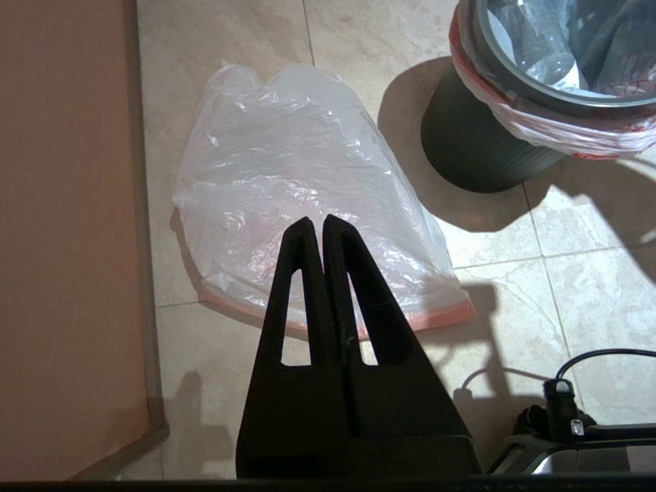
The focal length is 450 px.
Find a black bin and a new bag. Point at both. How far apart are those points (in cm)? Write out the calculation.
Black bin: at (471, 150), depth ≈ 61.2 cm
New bag: at (286, 171), depth ≈ 56.1 cm
Offset across the image ≈ 25.8 cm
Depth offset = 61.2 - 56.1 = 5.1 cm
Total distance = √(offset across the image² + depth offset²) = √(25.8² + 5.1²) = 26.3 cm
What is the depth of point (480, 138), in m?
0.574
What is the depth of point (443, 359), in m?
0.657
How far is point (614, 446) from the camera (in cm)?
40.0
